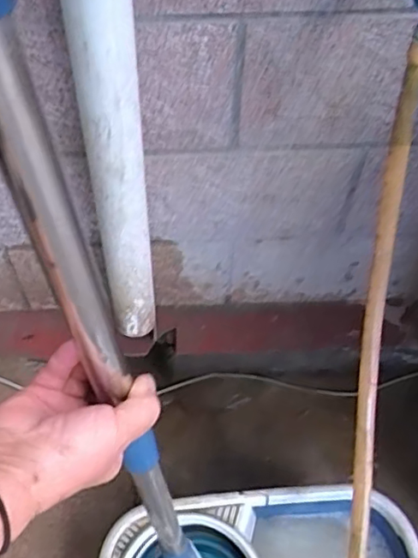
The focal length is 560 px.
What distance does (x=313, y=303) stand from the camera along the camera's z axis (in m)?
1.184

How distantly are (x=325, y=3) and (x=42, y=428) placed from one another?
577 millimetres

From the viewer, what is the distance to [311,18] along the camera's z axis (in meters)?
0.667

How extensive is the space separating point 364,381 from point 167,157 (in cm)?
42.2

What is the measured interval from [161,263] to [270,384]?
1.205 ft

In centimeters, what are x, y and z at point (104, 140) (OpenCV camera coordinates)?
(-12.9, -17.0, 67.3)

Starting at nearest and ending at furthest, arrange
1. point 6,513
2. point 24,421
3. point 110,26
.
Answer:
point 6,513
point 24,421
point 110,26

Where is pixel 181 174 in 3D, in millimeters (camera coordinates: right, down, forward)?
(-44, -165, 872)

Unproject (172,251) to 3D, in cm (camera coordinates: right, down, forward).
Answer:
(-6.8, -5.2, 103.8)

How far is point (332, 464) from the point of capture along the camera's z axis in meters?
1.140

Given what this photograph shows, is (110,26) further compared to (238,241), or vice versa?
(238,241)

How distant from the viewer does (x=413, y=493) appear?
1.123 meters

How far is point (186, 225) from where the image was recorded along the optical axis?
0.978 meters

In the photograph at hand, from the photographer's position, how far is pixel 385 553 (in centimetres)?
88.9

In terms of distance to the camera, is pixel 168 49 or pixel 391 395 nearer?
pixel 168 49

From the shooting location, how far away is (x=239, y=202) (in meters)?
0.930

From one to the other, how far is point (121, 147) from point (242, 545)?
0.593 m

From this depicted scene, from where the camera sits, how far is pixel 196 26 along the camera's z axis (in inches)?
26.74

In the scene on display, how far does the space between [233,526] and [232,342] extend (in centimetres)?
40.1

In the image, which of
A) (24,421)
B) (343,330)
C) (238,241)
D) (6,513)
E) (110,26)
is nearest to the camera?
(6,513)

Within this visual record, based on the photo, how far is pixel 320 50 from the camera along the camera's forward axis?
2.292 ft

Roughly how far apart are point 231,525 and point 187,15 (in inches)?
28.16
